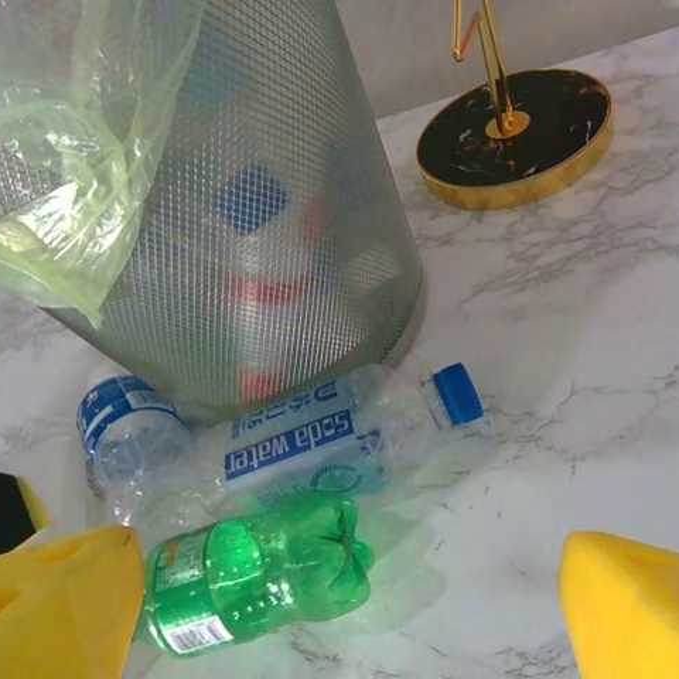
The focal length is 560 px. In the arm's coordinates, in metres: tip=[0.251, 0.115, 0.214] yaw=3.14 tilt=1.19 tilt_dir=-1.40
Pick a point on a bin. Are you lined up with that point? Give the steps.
Bin: pixel (248, 143)
Where the gripper would land, going straight down: below the image
Error right in the image ≈ -0.047 m
Error up in the image ≈ 0.177 m
Image right, in the arm's axes = (cos(yaw), sin(yaw)) = (cos(3.14), sin(3.14)) = (-1.000, 0.002)
Image up, in the arm's axes = (-sin(yaw), cos(yaw)) = (-0.002, -1.000)
Move = error right × image right + error up × image up = -0.047 × (-1.000, 0.002) + 0.177 × (-0.002, -1.000) = (0.047, -0.177) m
Goal = tip + move = (0.251, 0.115) + (0.047, -0.177) = (0.298, -0.062) m
Length of the move = √(0.047² + (-0.177)²) = 0.183 m
Lined up (within 0.02 m)? 0.183 ≥ 0.02, so no
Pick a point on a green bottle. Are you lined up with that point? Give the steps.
Green bottle: pixel (256, 573)
Where the gripper would land, going straight down: below the image
Error right in the image ≈ -0.111 m
Error up in the image ≈ 0.059 m
Image right, in the arm's axes = (cos(yaw), sin(yaw)) = (cos(3.14), sin(3.14)) = (-1.000, 0.002)
Image up, in the arm's axes = (-sin(yaw), cos(yaw)) = (-0.002, -1.000)
Move = error right × image right + error up × image up = -0.111 × (-1.000, 0.002) + 0.059 × (-0.002, -1.000) = (0.111, -0.059) m
Goal = tip + move = (0.251, 0.115) + (0.111, -0.059) = (0.362, 0.056) m
Length of the move = √(0.111² + (-0.059)²) = 0.126 m
Lined up (within 0.02 m)? 0.126 ≥ 0.02, so no
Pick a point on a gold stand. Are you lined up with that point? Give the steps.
Gold stand: pixel (512, 135)
Where the gripper would land, going straight down: below the image
Error right in the image ≈ 0.067 m
Error up in the image ≈ 0.379 m
Image right, in the arm's axes = (cos(yaw), sin(yaw)) = (cos(3.14), sin(3.14)) = (-1.000, 0.002)
Image up, in the arm's axes = (-sin(yaw), cos(yaw)) = (-0.002, -1.000)
Move = error right × image right + error up × image up = 0.067 × (-1.000, 0.002) + 0.379 × (-0.002, -1.000) = (-0.068, -0.379) m
Goal = tip + move = (0.251, 0.115) + (-0.068, -0.379) = (0.183, -0.264) m
Length of the move = √((-0.068)² + (-0.379)²) = 0.385 m
Lined up (within 0.02 m)? 0.385 ≥ 0.02, so no
